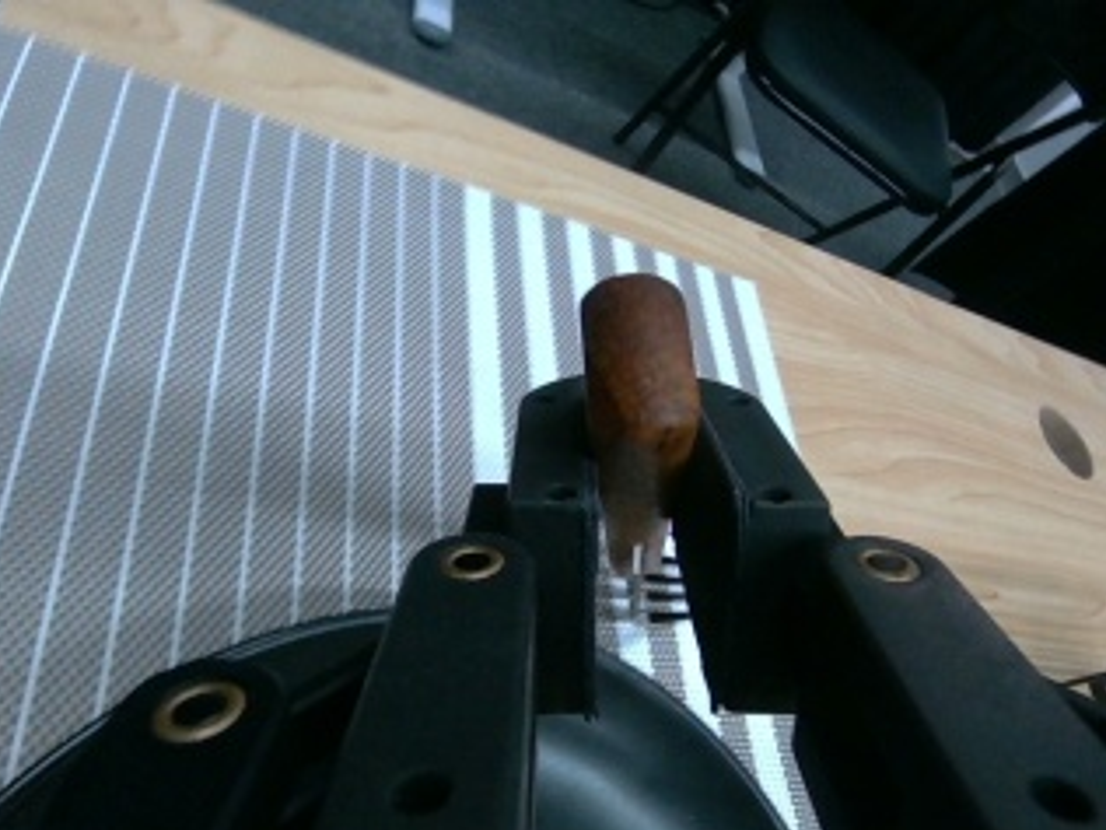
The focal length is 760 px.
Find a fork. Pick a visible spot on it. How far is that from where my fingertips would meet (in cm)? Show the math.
Where the fingertips would meet: at (628, 471), depth ≈ 11.4 cm
Fork: at (635, 383), depth ≈ 8.5 cm
Ahead = object depth − fingertip depth = 8.5 − 11.4 = -2.9 cm
Right of the fingertips ≈ -0.2 cm
Down from the fingertips ≈ -1.2 cm
Distance = √(ahead² + right² + down²) = √((-2.9)² + (-0.2)² + (-1.2)²) = 3.1 cm
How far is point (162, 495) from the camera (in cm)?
18.4
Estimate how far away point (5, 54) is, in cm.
21.8
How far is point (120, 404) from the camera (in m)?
0.19
